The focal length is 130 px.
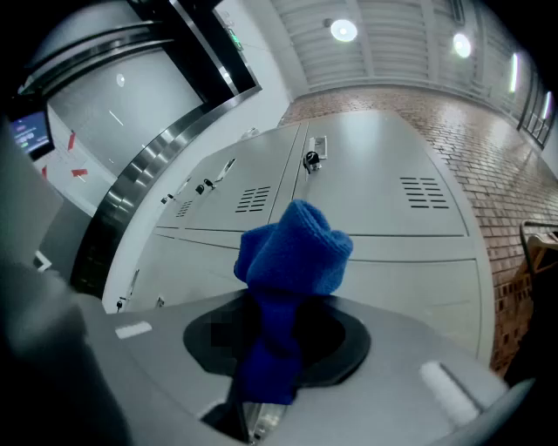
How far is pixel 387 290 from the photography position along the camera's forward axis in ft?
0.329

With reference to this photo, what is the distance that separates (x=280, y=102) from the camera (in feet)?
6.270

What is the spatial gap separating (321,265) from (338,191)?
158mm

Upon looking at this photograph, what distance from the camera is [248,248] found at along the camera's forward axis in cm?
9.9

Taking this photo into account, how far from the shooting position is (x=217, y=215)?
0.896 feet

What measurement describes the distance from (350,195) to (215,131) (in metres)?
1.033

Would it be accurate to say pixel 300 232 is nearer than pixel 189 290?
Yes

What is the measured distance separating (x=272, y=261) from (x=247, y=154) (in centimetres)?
42.0

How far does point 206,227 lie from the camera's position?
268 millimetres

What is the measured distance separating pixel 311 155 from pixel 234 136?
1044 millimetres

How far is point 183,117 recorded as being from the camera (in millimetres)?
639

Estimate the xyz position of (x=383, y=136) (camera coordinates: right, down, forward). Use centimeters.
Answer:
(22.7, -19.0, 21.5)

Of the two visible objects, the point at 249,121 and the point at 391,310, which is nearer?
the point at 391,310

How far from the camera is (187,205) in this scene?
38.0cm

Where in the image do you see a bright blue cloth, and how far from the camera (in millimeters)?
(293, 252), 68 millimeters

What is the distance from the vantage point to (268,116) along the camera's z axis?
4.853ft

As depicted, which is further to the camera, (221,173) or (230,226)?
(221,173)

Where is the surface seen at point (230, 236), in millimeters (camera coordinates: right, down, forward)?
(-86, 24, 222)
